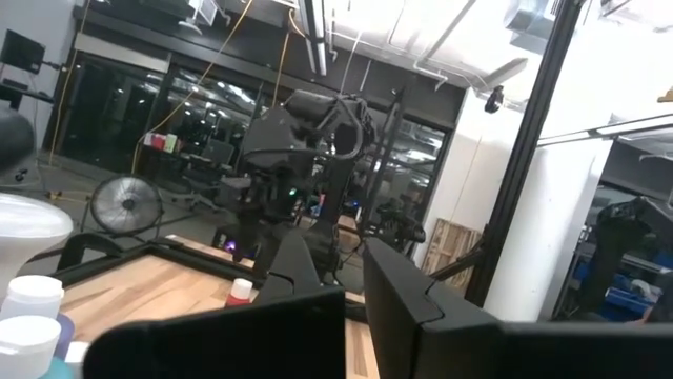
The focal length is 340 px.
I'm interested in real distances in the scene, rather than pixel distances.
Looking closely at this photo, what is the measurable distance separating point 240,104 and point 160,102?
41.31 inches

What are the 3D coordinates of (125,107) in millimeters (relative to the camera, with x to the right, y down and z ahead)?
(-2819, -1124, 4475)

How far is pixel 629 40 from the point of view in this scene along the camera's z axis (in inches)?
109.55

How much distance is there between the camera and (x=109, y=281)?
1.895 ft

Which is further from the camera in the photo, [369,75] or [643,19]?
[369,75]

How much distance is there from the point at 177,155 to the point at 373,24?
278.6 centimetres

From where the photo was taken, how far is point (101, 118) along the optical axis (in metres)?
4.453

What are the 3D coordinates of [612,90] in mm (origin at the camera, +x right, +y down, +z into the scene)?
(2668, -1002, 3284)

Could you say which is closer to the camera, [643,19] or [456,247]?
[643,19]

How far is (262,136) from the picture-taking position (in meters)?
0.446

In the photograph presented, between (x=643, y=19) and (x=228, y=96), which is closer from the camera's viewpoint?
(x=643, y=19)

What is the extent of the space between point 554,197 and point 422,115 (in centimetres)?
198.3

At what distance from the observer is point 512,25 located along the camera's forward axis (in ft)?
8.716

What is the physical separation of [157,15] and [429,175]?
14.053ft

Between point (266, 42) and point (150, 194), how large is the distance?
2618mm

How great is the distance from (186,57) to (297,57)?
1.481m

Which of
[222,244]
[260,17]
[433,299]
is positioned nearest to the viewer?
[433,299]

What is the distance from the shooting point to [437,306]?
6.5cm

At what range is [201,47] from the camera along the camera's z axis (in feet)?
14.906

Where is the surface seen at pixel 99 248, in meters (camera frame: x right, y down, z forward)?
(-0.450, 0.105, 0.635)

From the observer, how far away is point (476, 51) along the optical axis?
385.6cm

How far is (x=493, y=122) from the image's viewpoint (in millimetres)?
4678

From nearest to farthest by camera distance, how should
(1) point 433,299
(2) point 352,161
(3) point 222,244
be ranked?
1. (1) point 433,299
2. (2) point 352,161
3. (3) point 222,244
